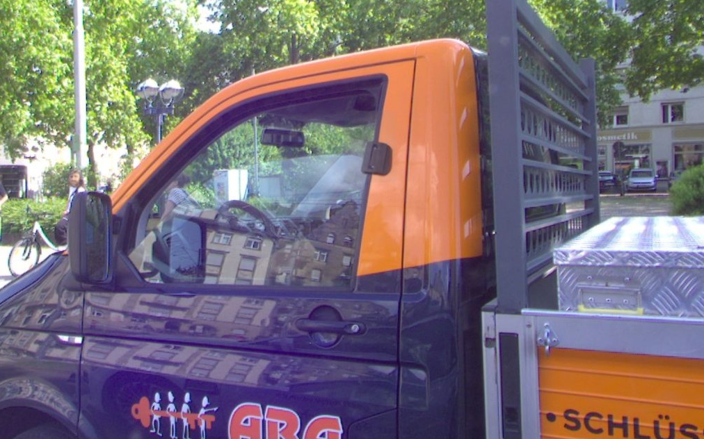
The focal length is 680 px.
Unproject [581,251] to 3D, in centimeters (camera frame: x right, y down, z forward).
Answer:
(53, 7, 172)

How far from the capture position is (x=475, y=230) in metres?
1.76

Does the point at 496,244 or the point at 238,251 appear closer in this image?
the point at 496,244

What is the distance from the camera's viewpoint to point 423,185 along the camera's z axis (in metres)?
1.81

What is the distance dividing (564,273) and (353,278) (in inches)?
38.0

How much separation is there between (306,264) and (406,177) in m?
0.83

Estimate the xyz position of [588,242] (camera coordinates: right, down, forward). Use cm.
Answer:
(63, 6, 199)

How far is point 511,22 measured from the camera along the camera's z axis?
5.24ft

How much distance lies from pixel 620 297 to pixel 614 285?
0.27 meters

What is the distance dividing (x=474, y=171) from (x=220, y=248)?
121 cm

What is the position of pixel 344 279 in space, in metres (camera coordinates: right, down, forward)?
(-0.04, 0.30, 3.57)

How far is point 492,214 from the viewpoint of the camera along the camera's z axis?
152cm

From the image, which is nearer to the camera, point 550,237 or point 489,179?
point 489,179

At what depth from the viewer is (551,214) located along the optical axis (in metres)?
2.63

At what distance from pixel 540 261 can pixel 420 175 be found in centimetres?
72

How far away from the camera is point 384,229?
1.81 m

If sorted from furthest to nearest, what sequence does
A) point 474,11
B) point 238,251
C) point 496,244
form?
point 238,251 → point 496,244 → point 474,11

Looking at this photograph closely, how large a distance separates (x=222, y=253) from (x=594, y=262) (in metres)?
1.34

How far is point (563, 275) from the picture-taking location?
3278 mm

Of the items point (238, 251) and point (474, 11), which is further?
point (238, 251)

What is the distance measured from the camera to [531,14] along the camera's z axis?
1.62 meters

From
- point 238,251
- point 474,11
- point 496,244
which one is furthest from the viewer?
point 238,251

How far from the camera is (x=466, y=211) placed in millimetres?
1782
